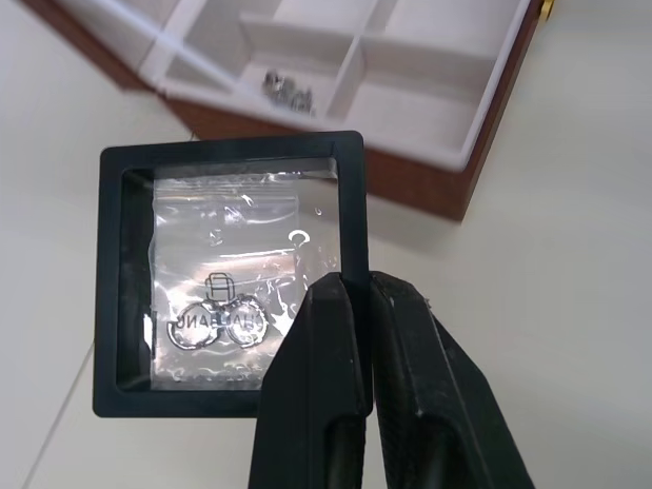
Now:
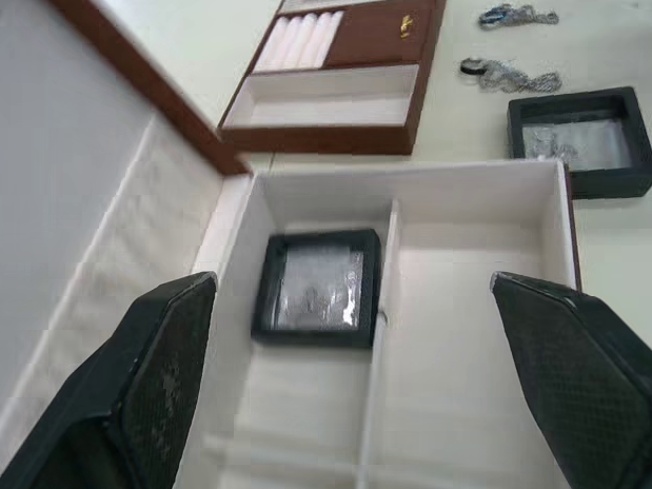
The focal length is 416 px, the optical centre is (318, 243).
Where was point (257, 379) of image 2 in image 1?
[281, 9]
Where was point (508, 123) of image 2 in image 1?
out of view
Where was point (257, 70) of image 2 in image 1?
out of view
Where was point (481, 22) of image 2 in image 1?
out of view
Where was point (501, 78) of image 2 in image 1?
out of view
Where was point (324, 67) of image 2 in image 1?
out of view
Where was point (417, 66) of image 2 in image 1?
out of view
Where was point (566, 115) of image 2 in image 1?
out of view
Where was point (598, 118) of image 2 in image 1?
out of view
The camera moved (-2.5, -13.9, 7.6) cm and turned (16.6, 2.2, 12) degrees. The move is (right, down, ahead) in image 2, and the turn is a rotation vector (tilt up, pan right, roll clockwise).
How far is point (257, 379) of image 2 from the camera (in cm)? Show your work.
In image 1: (281, 9)
Lens distortion: small
Corrected for the turn = (281, 9) rotated by (-16.6, -2.2, -12) degrees = (238, 160)
Disparity in y = 160 - 379 = -219 px
Pixels from centre = 160 - 243 = -83 px
Depth = (focal length · move down - pixels from centre · move ahead) / disparity = (416 · (-13.9) - (-83) · 7.6) / (-219) = (-5782.4 - (-630.8)) / (-219) = -5151.6 / (-219) = 23.5 cm
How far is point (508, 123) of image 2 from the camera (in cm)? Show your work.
In image 1: out of view, so can't triangulate
Estimated depth ≈ 27.1 cm
